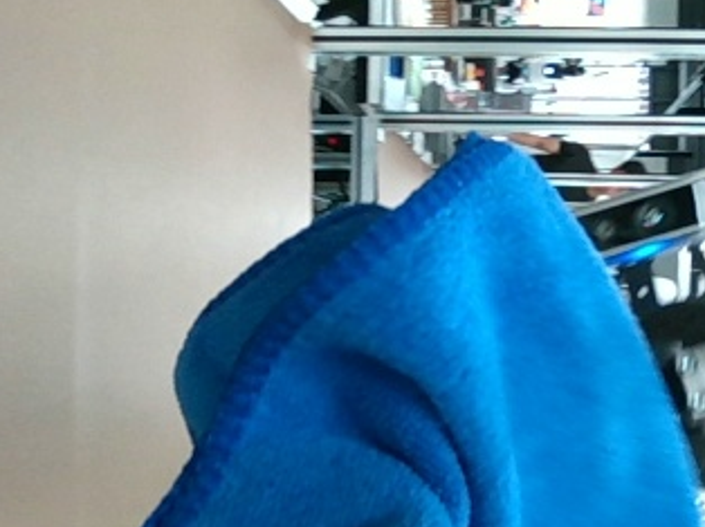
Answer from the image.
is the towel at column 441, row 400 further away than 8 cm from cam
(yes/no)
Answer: Yes
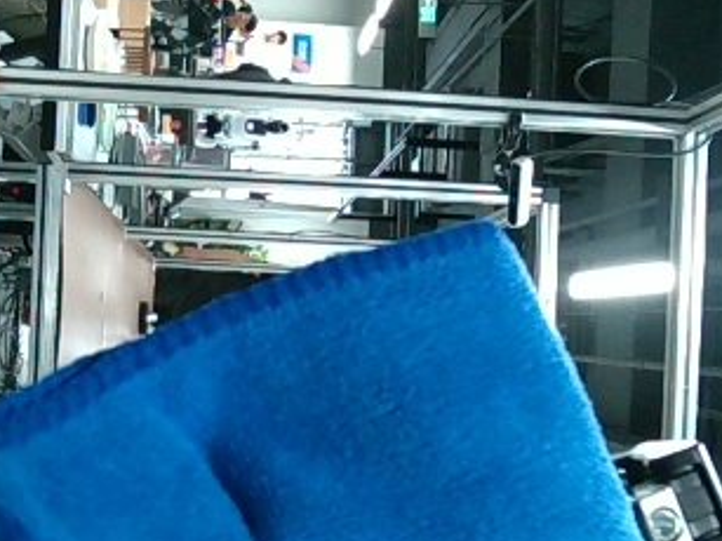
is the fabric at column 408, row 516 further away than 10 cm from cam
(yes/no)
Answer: Yes
